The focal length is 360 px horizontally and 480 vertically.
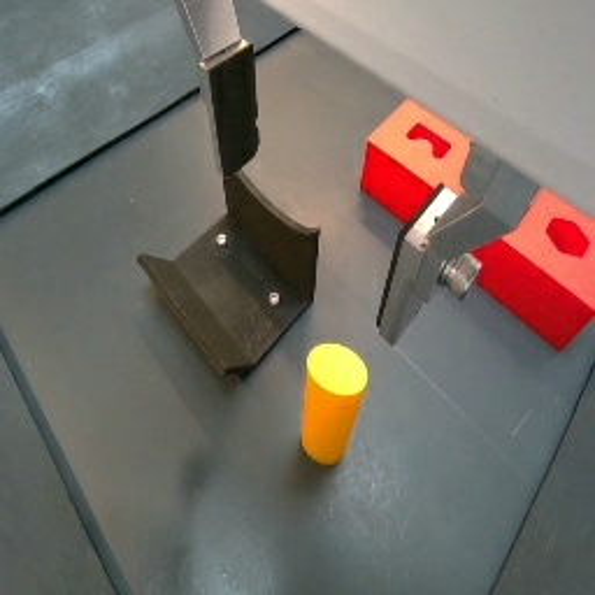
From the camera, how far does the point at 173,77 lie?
49.8 centimetres

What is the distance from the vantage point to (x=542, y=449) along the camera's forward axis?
0.287 meters

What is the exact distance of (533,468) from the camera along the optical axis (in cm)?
28.0

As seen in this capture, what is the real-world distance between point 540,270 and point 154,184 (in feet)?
1.275

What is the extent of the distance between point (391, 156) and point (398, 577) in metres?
0.276

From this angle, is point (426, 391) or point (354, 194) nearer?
point (426, 391)

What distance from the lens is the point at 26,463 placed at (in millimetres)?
257

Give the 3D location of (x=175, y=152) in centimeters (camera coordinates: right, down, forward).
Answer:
(-13.9, -13.1, 43.5)

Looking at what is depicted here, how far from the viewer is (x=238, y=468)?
0.278m

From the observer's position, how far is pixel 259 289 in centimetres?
34.1

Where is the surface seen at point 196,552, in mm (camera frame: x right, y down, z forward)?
(-66, 134, 253)

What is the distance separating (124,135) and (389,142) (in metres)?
0.319

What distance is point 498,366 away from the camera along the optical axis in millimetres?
318

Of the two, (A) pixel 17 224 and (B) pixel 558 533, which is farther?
(A) pixel 17 224

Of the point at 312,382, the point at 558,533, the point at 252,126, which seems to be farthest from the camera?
the point at 558,533

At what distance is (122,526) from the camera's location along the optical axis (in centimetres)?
25.9

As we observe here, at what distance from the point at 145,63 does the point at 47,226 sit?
24.1 centimetres

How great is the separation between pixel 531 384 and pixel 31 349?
1.438ft

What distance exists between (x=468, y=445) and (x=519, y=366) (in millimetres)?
80

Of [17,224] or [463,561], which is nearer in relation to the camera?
[463,561]

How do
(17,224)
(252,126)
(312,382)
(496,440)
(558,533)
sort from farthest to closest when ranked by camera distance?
(17,224) > (496,440) > (558,533) > (312,382) > (252,126)

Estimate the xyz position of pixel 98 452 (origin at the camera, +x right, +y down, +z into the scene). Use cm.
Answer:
(-15.0, 9.1, 28.1)

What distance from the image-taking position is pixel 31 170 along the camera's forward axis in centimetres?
41.5
